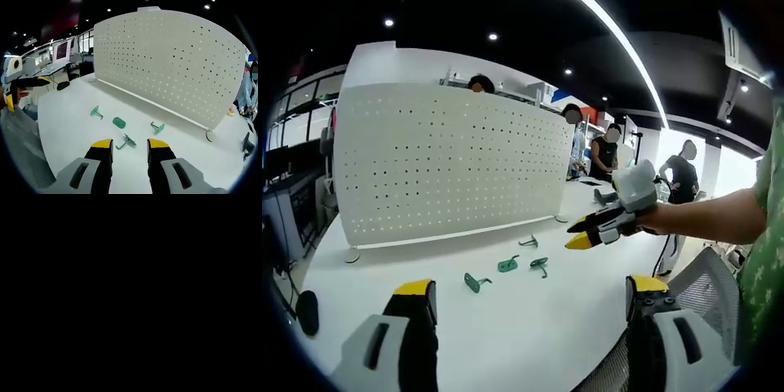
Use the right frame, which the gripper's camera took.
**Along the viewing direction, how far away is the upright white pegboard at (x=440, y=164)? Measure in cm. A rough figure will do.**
~35 cm

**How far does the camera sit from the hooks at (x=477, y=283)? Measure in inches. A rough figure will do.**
~11 in

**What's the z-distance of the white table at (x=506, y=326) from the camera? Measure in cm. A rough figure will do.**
~21 cm

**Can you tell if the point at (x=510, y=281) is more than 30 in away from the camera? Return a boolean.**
false

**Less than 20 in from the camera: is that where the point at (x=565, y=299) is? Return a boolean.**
true

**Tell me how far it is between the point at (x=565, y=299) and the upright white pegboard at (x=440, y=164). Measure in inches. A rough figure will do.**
~15 in

